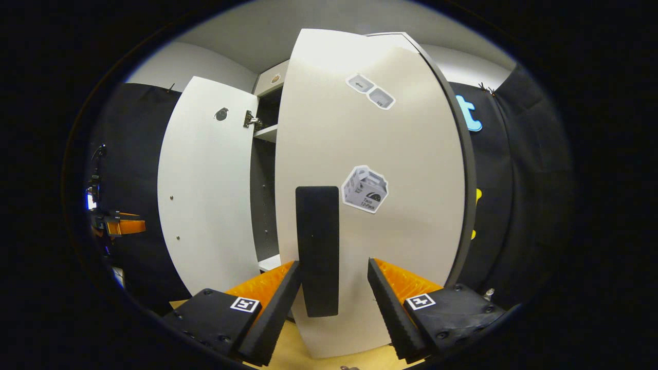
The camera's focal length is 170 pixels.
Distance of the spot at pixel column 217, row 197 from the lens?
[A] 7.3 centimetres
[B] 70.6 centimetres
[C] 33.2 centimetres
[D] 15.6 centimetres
[C] 33.2 centimetres
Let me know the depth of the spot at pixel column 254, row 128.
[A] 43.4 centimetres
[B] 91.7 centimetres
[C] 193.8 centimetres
[A] 43.4 centimetres
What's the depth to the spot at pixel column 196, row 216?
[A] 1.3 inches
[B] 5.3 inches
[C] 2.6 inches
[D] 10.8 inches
[D] 10.8 inches
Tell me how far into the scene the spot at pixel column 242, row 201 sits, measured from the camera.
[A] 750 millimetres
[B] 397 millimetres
[B] 397 millimetres
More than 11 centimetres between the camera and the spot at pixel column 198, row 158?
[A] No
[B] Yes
[B] Yes
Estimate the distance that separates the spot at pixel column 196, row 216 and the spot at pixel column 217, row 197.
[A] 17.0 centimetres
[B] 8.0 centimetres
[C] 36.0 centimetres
[B] 8.0 centimetres
